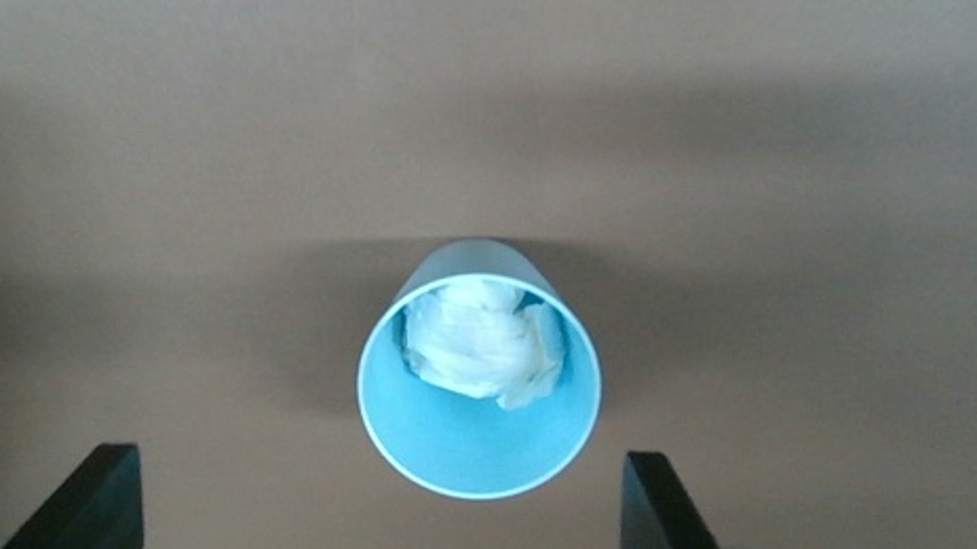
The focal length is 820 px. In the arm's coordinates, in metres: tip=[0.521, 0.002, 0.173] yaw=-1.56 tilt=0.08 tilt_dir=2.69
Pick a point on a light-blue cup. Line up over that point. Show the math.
Light-blue cup: at (463, 446)
Spot straight below the gripper: (418, 307)
Offset right in the picture ~ 0.015 m
Offset up in the picture ~ -0.049 m
Picture right, in the arm's axes = (cos(yaw), sin(yaw)) = (cos(-1.56), sin(-1.56)) = (0.011, -1.000)
Picture up, in the arm's axes = (-sin(yaw), cos(yaw)) = (1.000, 0.011)
Move = offset right * picture right + offset up * picture up = 0.015 * (0.011, -1.000) + (-0.049) * (1.000, 0.011) = (-0.049, -0.016) m
New position = tip + move = (0.521, 0.002) + (-0.049, -0.016) = (0.472, -0.014) m
Length of the move = sqrt((-0.049)**2 + (-0.016)**2) = 0.052 m
Lined up before the move (within 0.02 m)? 0.052 >= 0.02, so no
